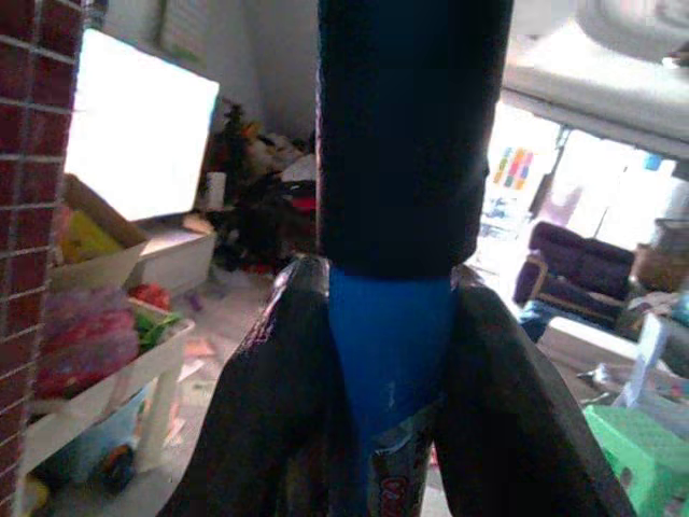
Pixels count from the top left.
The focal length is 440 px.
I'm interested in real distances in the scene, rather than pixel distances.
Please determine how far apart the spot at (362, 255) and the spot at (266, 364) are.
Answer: 2.0 centimeters
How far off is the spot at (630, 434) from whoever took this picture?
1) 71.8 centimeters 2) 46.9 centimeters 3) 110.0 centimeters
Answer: 3) 110.0 centimeters
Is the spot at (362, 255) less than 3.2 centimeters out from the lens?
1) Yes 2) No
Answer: 2) No
